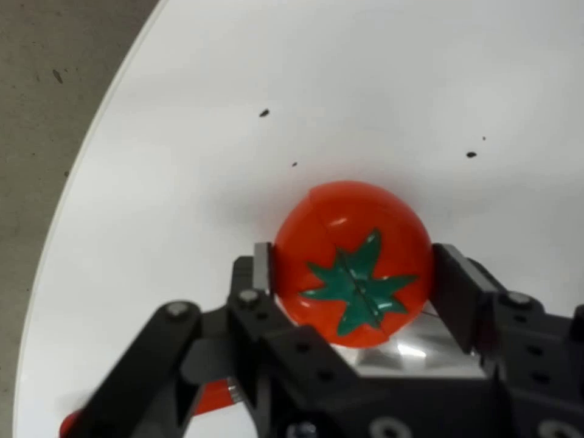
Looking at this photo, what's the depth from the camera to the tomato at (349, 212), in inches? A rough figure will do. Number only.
6
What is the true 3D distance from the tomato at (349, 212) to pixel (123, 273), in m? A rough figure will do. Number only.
0.11
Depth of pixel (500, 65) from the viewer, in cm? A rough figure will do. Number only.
17
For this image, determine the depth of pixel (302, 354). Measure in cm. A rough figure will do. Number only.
9
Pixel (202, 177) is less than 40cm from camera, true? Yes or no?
yes
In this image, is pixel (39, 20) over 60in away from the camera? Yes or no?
no
